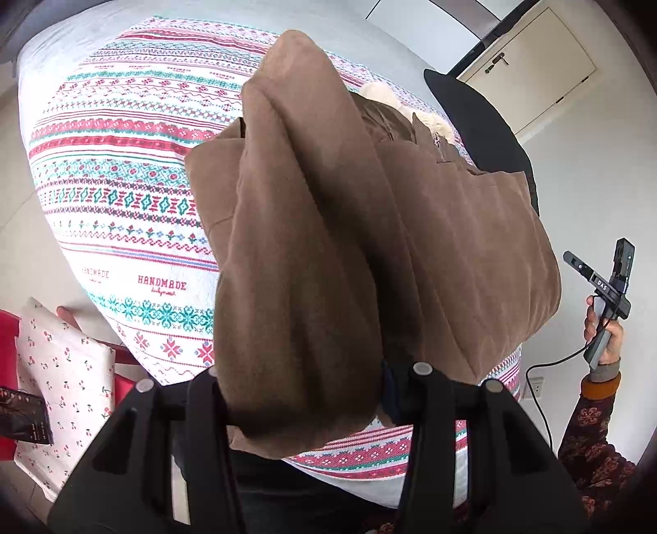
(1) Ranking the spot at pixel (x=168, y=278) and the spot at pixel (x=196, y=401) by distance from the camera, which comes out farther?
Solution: My answer is the spot at pixel (x=168, y=278).
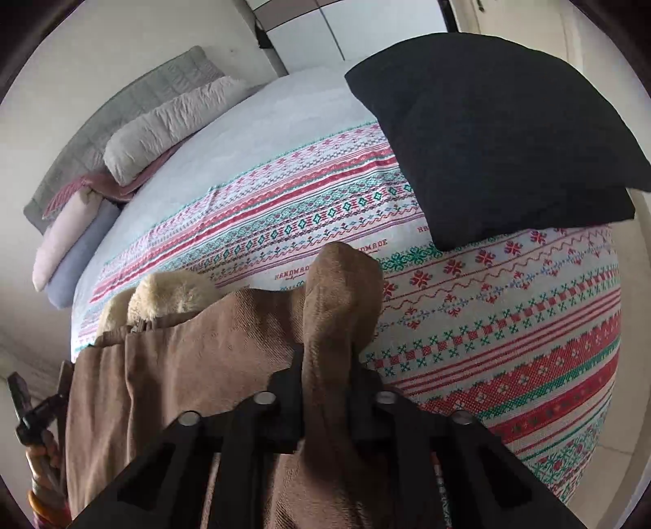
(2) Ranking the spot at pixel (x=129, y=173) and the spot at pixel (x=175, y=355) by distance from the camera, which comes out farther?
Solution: My answer is the spot at pixel (x=129, y=173).
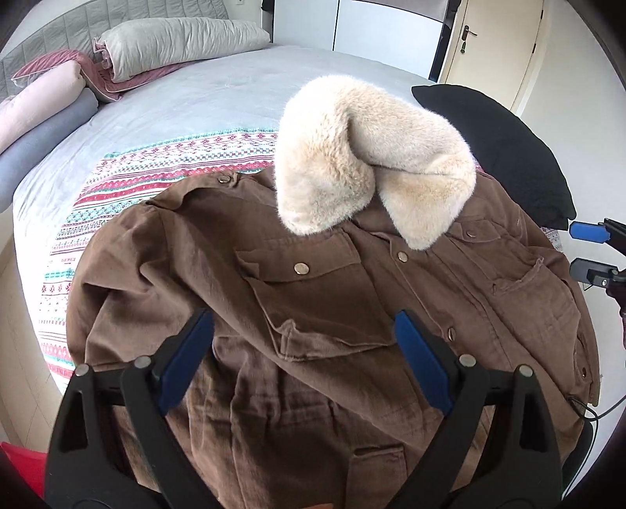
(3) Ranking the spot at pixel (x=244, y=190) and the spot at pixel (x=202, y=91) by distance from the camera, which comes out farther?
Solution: My answer is the spot at pixel (x=202, y=91).
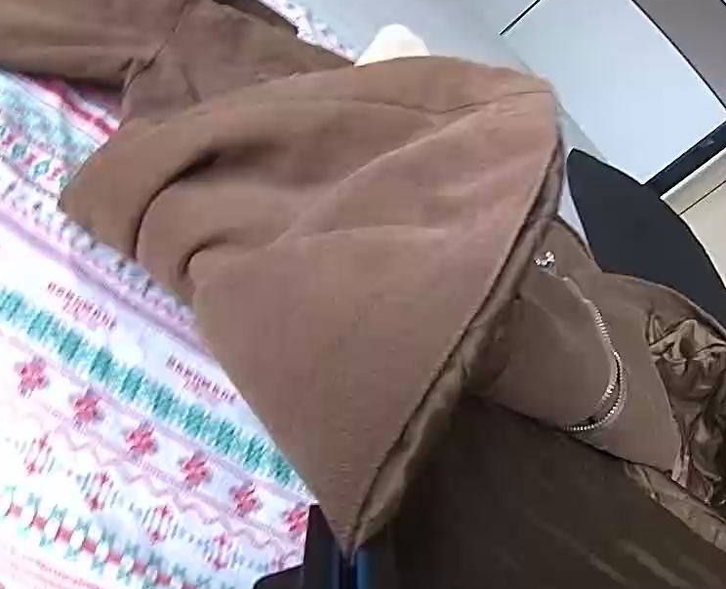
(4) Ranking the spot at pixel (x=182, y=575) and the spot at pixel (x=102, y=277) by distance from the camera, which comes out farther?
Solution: My answer is the spot at pixel (x=102, y=277).
